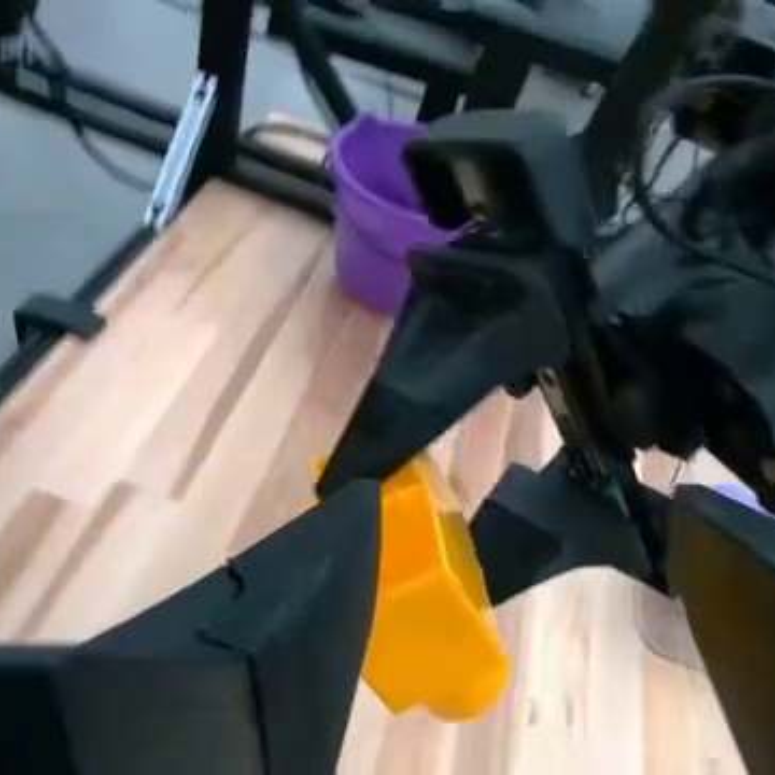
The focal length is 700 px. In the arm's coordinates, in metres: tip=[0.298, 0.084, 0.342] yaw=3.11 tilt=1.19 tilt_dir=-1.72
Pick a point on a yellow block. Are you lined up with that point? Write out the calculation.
Yellow block: at (425, 593)
Spot straight below the gripper: (406, 710)
Error right in the image ≈ -0.003 m
Error up in the image ≈ 0.014 m
Image right, in the arm's axes = (cos(yaw), sin(yaw)) = (cos(3.11), sin(3.11)) = (-1.000, 0.032)
Image up, in the arm's axes = (-sin(yaw), cos(yaw)) = (-0.032, -1.000)
Move = error right × image right + error up × image up = -0.003 × (-1.000, 0.032) + 0.014 × (-0.032, -1.000) = (0.003, -0.014) m
Target = tip + move = (0.298, 0.084) + (0.003, -0.014) = (0.301, 0.070) m
Distance to move = √(0.003² + (-0.014)²) = 0.014 m
Lined up (within 0.02 m)? 0.014 < 0.02, so yes
